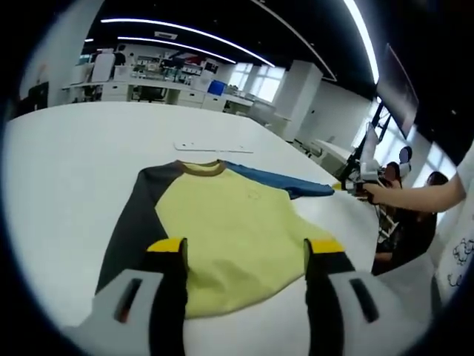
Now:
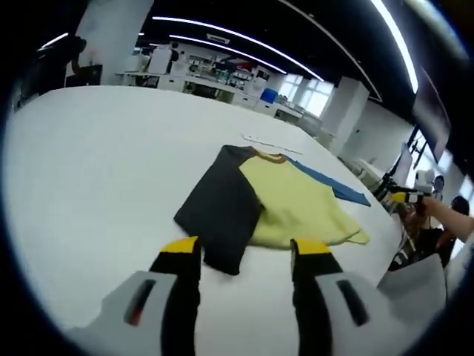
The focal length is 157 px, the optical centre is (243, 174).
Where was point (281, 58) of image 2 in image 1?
[230, 48]
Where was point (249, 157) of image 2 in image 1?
[175, 178]
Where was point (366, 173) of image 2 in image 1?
[328, 154]
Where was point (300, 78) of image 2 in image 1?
[250, 66]
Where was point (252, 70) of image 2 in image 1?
[201, 63]
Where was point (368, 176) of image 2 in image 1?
[330, 158]
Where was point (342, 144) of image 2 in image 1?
[298, 126]
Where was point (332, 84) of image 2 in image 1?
[283, 69]
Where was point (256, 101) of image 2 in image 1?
[203, 95]
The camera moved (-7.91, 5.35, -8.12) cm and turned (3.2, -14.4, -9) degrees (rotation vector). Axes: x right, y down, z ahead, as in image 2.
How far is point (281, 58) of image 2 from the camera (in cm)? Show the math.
In image 1: (230, 48)
Lens distortion: too large to triangulate
Depth by eye ~ 510.2 cm
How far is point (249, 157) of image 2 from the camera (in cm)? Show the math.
In image 1: (175, 178)
Lens distortion: too large to triangulate
Depth by eye ~ 42.0 cm
